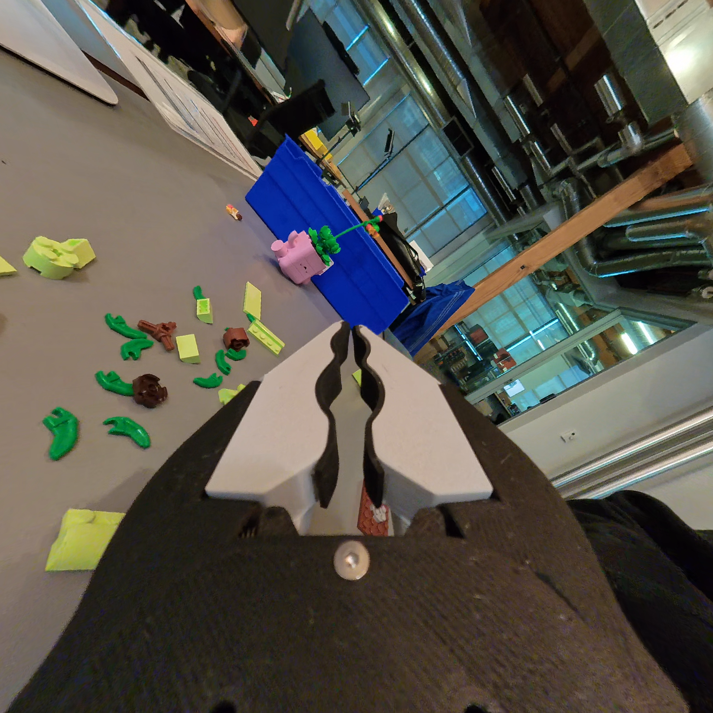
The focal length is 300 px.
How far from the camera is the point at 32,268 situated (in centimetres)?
13.6

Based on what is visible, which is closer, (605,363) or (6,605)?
(6,605)

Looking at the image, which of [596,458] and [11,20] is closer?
[11,20]

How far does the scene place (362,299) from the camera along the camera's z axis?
46.6 centimetres

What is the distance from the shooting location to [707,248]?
2090mm

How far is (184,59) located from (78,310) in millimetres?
2959

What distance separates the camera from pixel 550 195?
3.98 metres

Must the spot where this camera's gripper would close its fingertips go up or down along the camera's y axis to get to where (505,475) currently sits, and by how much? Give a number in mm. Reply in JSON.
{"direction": "down", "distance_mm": 42}

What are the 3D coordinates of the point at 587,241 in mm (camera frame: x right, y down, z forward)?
(2736, -1367, 3546)

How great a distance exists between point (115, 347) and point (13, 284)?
0.139ft

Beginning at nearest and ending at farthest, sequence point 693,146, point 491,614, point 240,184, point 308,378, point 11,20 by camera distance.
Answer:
point 491,614 < point 308,378 < point 11,20 < point 240,184 < point 693,146

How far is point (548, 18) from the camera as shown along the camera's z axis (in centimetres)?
300.0

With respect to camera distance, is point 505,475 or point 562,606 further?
point 505,475

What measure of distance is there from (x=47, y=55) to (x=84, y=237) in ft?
0.67

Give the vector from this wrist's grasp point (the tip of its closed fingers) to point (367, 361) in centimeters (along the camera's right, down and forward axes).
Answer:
(0.4, 1.6, -4.7)

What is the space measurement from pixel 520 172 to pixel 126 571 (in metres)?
5.83

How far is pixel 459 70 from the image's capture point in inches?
164.91

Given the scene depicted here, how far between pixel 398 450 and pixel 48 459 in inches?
4.73

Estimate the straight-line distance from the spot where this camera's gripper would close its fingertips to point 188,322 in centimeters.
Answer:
11.8

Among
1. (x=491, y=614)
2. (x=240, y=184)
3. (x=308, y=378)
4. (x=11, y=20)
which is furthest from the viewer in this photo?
(x=240, y=184)

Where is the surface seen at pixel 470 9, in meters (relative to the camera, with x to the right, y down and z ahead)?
(1.350, -4.103, 3.536)

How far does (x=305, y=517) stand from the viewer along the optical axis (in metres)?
0.17

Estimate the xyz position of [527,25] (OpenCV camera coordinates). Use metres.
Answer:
(1.877, -3.621, 3.275)

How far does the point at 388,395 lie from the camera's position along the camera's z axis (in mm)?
91

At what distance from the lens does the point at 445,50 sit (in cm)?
411.8

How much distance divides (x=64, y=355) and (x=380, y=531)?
219mm

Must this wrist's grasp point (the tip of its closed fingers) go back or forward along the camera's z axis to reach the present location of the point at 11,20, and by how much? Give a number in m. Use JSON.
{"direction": "forward", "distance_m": 0.070}
